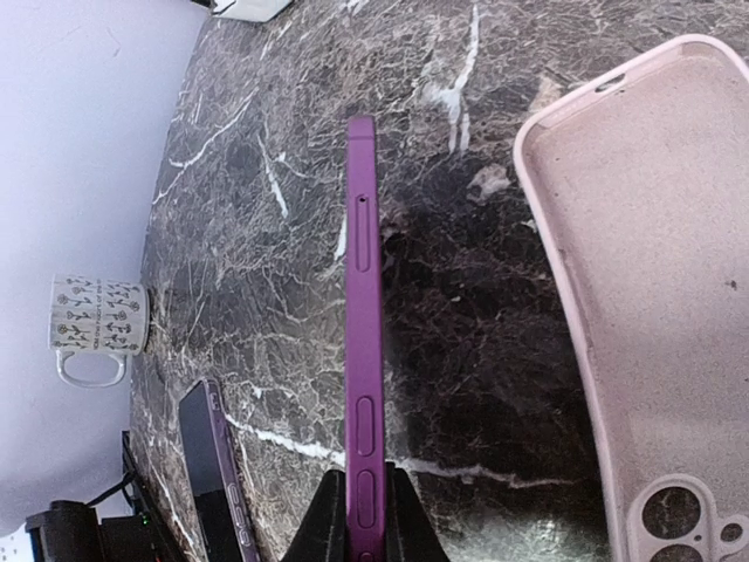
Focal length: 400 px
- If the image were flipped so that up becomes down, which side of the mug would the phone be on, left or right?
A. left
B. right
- B
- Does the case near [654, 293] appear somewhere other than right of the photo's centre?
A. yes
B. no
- B
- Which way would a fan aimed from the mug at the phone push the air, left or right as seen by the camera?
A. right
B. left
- A
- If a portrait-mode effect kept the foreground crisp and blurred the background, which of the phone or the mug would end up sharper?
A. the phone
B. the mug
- A
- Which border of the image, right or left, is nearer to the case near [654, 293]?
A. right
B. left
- A
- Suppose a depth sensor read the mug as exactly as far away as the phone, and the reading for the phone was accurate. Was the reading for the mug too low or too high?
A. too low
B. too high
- A
